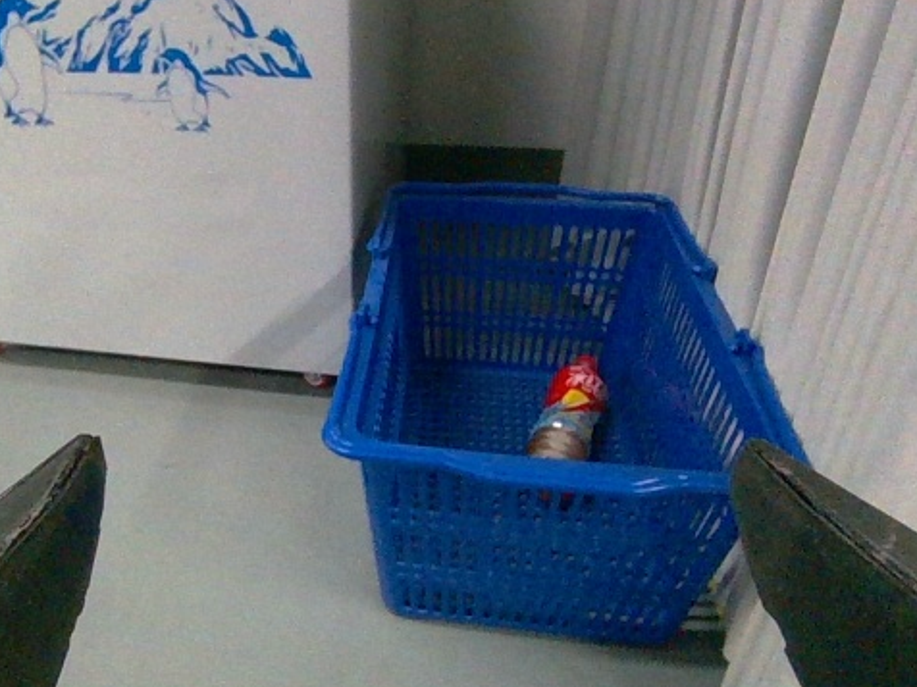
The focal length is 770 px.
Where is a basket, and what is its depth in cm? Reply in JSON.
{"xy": [445, 553], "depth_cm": 62.1}
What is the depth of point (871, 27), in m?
0.456
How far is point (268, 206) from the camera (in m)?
0.780
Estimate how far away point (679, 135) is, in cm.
78.9
